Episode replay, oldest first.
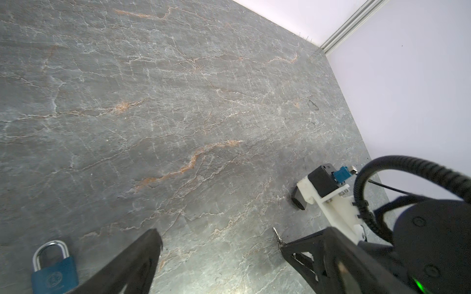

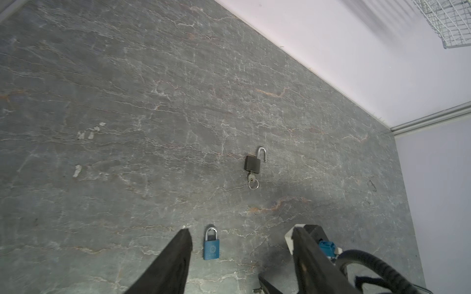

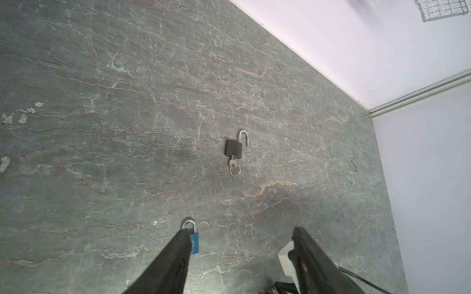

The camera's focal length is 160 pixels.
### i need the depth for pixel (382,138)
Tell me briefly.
Somewhere near 0.72 m.

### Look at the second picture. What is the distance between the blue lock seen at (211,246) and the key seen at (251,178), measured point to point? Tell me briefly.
~0.13 m

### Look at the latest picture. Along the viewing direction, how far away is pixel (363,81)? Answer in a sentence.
It's roughly 0.66 m from the lens.

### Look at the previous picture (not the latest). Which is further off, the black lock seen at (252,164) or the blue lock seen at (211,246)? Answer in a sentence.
I think the black lock.

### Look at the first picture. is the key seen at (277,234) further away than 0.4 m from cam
No.

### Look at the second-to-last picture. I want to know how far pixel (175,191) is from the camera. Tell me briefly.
Looks like 0.27 m.

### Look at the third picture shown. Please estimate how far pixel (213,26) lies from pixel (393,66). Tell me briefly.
Around 0.64 m, point to point.

